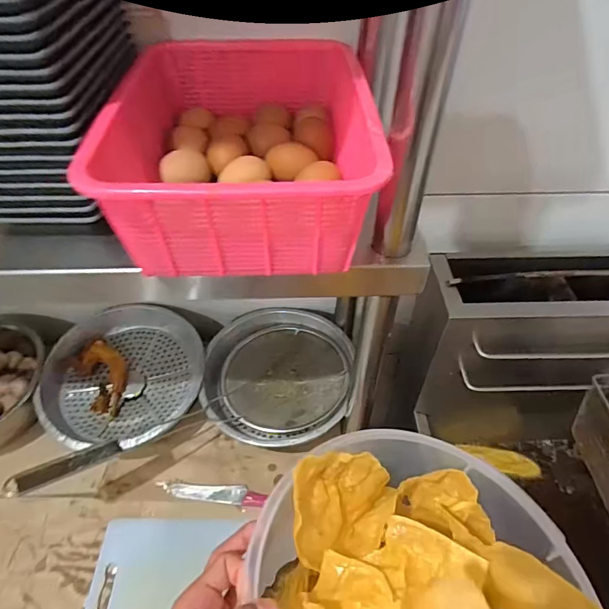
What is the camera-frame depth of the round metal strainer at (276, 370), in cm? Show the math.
Edges: (202, 378), (353, 378)
Actual size across the view ~ 26.1 cm
Size in pixels = 353 - 202 = 151 px
Focal length ~ 430 px
Depth = focal length * actual size / size in pixels = 430 * 26.1 / 151 = 74.3 cm
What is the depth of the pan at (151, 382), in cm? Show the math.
Edges: (39, 377), (203, 377)
Actual size across the view ~ 27.2 cm
Size in pixels = 203 - 39 = 164 px
Depth = focal length * actual size / size in pixels = 430 * 27.2 / 164 = 71.3 cm
